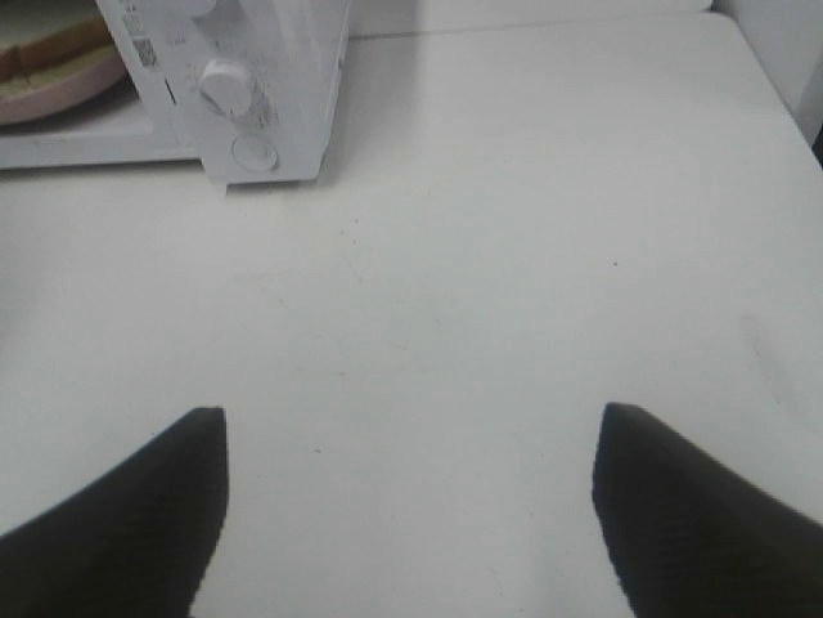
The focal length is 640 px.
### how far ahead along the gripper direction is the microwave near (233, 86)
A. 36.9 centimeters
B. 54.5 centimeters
A

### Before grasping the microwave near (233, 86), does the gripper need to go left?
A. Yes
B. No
A

